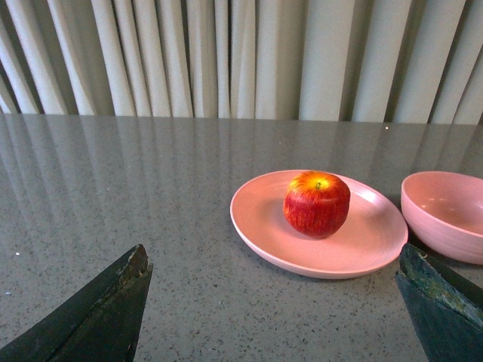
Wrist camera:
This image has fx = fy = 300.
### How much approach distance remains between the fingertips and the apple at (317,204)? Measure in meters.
0.173 m.

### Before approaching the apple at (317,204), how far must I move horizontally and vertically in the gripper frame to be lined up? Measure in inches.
Right 2.6 in, then down 3.8 in.

